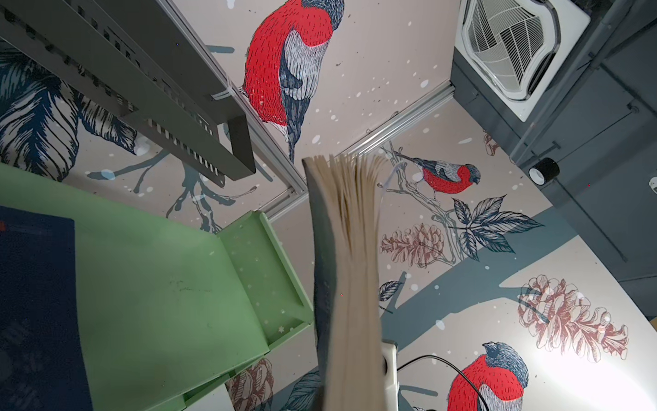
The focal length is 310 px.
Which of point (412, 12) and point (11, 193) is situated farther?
point (412, 12)

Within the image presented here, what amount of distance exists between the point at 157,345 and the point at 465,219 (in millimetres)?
739

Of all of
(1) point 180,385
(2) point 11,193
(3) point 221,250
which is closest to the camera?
(2) point 11,193

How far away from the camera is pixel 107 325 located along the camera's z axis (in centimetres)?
24.4

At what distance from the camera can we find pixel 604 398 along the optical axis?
63.2 centimetres

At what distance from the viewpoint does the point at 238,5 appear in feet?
1.594

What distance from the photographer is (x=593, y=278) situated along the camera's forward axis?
2.251 feet

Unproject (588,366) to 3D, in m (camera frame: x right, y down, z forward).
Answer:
(0.587, 0.340, 0.651)

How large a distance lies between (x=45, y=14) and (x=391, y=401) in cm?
37.7

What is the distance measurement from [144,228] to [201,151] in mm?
120

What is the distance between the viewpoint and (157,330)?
0.940 ft

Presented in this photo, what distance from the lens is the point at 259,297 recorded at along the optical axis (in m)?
0.496

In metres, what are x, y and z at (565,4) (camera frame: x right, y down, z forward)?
(1.309, -1.031, 1.694)

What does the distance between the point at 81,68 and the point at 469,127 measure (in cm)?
86.2

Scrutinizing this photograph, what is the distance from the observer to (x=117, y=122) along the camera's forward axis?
535 mm

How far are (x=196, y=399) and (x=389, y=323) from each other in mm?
474

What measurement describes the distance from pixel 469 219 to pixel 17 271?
82.4 cm

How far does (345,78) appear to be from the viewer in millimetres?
713

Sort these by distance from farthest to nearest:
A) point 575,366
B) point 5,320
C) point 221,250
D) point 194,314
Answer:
point 575,366 > point 221,250 > point 194,314 > point 5,320

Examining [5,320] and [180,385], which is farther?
[180,385]

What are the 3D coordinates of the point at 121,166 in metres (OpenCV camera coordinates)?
(-0.380, -0.065, 0.600)

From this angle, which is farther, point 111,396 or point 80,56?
point 80,56

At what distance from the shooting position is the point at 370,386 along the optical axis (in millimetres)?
76
